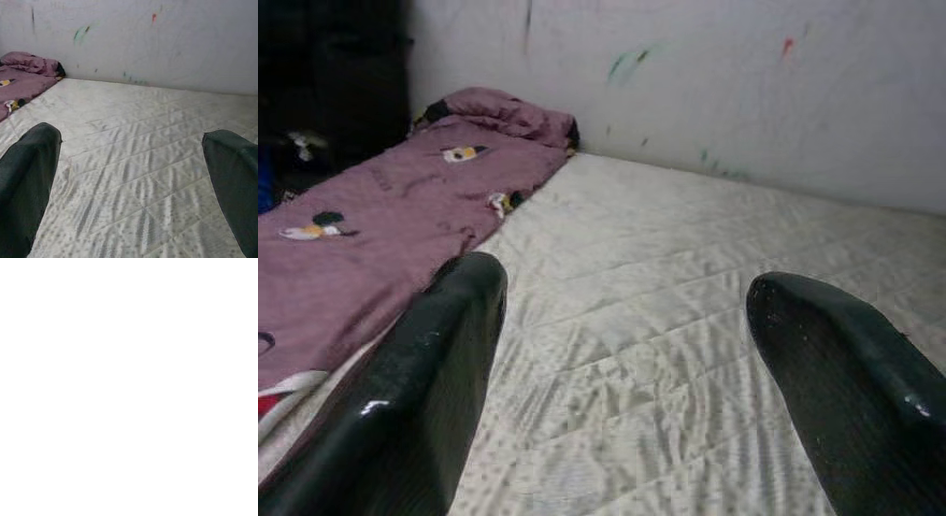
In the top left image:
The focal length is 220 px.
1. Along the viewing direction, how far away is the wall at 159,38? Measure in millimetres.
1249 millimetres or so.
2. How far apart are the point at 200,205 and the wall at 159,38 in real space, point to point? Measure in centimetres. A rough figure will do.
roughly 97 centimetres
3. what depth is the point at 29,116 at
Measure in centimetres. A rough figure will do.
About 96 centimetres.
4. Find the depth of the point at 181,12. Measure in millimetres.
Roughly 1171 millimetres.
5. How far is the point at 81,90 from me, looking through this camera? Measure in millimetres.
That's 1252 millimetres.
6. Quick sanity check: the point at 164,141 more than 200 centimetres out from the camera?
no
